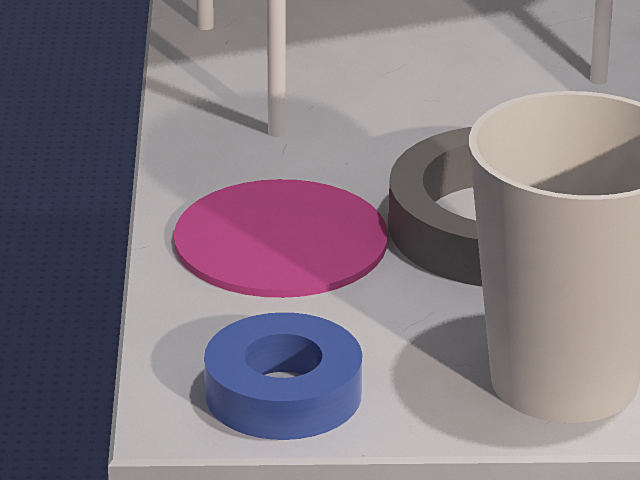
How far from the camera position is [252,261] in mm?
1101

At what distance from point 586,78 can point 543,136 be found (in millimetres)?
256

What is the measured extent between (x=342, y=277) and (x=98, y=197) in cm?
166.6

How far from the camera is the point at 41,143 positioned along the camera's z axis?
2.839m

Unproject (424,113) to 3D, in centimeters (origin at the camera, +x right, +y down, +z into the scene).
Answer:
(5.2, -6.3, 122.7)

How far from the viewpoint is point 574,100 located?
1.006 meters

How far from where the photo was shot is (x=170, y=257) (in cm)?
111.1

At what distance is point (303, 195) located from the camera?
3.774 feet

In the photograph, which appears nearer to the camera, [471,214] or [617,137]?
[617,137]

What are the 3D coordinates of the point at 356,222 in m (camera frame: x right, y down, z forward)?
(0.017, -0.008, 1.130)

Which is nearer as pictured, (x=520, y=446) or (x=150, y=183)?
(x=520, y=446)

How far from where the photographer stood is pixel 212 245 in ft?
3.649

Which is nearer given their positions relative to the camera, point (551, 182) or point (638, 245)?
point (638, 245)

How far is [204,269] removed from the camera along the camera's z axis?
3.592 feet

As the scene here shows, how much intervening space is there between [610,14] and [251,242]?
0.793 ft

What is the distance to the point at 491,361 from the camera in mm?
1016

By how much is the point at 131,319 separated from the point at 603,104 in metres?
0.225
